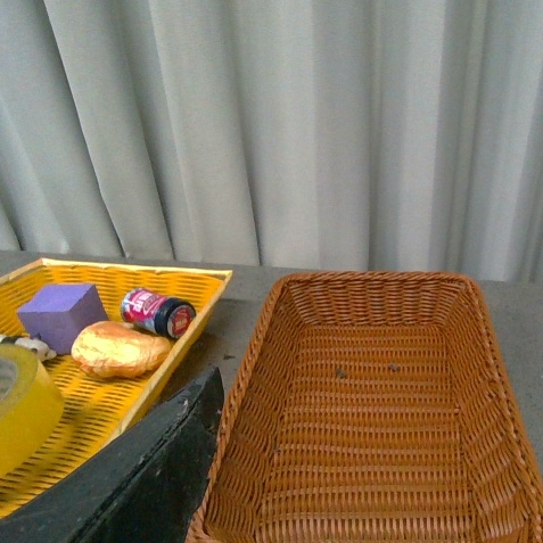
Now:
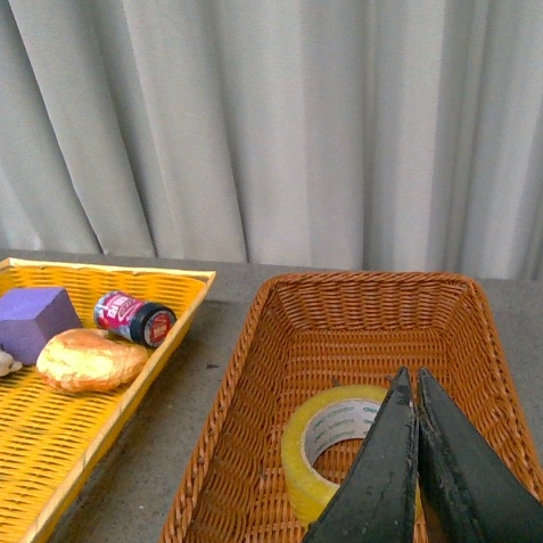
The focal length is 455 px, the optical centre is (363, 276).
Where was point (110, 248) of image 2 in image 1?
[132, 252]
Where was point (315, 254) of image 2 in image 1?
[324, 256]
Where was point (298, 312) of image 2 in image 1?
[308, 308]
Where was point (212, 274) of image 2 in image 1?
[229, 273]
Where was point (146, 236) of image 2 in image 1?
[166, 240]
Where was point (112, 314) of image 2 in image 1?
[137, 308]
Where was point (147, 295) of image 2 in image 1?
[169, 292]
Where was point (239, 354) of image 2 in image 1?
[255, 342]
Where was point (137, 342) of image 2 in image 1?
[160, 333]
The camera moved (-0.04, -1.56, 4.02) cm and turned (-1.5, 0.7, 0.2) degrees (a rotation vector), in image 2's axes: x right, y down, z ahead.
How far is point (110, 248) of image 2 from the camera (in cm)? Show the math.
In image 1: (132, 252)
Lens distortion: small
With the camera's turn undone = (132, 252) rotated by (1.5, -0.7, -0.2) degrees = (124, 241)
Shift in x = 124 - 110 = 14 px
Pixels from centre = 124 - 363 = -239 px
Depth = (focal length × move right - pixels from centre × move ahead) / shift = (455 × (-0.04) - (-239) × 4.02) / 14 = (-18.2 - (-960.78)) / 14 = 942.58 / 14 = 67.3 cm
